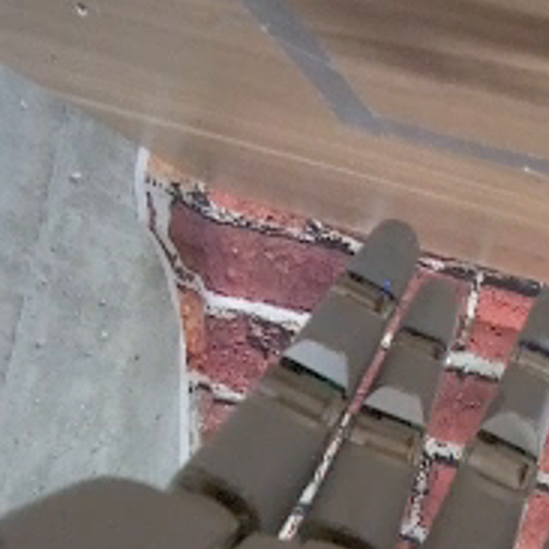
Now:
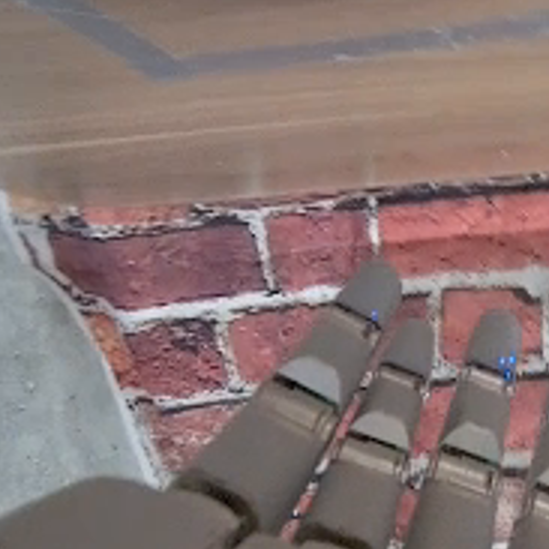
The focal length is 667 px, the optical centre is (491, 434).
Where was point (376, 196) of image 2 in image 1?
[484, 274]
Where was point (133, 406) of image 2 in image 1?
[193, 390]
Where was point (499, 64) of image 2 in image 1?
out of view
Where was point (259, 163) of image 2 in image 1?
[384, 210]
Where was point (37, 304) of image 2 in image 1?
[138, 261]
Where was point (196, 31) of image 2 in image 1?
[407, 104]
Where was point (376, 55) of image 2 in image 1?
out of view
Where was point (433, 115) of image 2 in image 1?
out of view
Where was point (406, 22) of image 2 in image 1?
out of view
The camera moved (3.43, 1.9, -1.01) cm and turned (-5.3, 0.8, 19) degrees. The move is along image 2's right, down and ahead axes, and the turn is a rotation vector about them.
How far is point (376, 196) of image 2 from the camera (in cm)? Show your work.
Match in image 1: (484, 274)
Lens distortion: small, but non-square pixels can throw off triangulation
Estimated depth ≈ 55.1 cm
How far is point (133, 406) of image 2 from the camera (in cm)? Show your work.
Match in image 1: (193, 390)
Lens distortion: small
Corrected for the turn = (193, 390) rotated by (5.3, -0.8, -19) degrees = (173, 431)
Parallax in x = 173 − 133 = 40 px
Pixels from centre = 173 − 491 = -318 px
Depth = (focal length × move right − pixels from centre × move ahead) / parallax = (667 × 3.43 − (-318) × (-1.01)) / 40 = (2287.81 − 321.18) / 40 = 1966.63 / 40 = 49.2 cm
